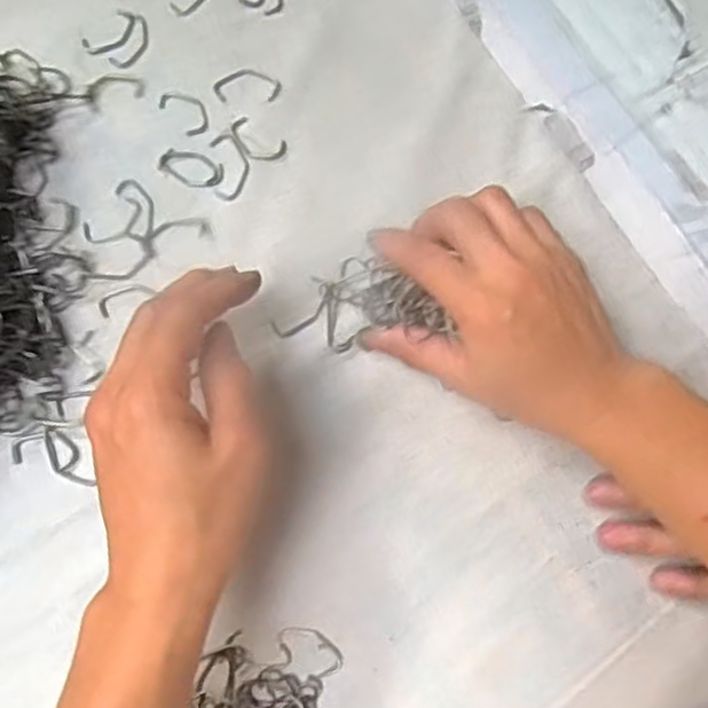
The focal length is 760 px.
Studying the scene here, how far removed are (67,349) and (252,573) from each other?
0.480 ft

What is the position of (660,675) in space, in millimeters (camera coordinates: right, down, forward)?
(142, 148, 350)

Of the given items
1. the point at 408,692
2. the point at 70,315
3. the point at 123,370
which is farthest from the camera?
the point at 70,315

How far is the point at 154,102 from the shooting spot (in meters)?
0.414

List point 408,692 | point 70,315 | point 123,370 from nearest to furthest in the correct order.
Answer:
point 123,370
point 408,692
point 70,315

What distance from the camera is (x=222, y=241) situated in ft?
1.292

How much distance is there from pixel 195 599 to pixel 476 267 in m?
0.185

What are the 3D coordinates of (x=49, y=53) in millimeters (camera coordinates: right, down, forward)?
(-168, -166, 418)

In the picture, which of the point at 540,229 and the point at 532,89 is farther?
the point at 532,89

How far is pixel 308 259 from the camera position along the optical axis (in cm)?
39.5

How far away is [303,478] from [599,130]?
0.243 m

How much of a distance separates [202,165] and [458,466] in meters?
0.207

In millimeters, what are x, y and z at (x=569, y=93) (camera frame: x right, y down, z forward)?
(118, -142, 413)

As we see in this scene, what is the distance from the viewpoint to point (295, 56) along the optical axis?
417 millimetres

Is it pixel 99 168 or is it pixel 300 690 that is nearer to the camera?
pixel 300 690

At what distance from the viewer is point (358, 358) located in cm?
38.2

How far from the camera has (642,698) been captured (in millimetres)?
347

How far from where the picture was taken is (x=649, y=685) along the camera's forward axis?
34.9 centimetres

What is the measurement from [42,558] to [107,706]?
0.441ft

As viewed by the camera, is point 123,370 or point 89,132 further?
point 89,132

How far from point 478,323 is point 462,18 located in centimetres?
19.5

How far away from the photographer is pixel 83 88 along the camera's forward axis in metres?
0.414

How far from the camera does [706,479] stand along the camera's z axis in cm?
29.8
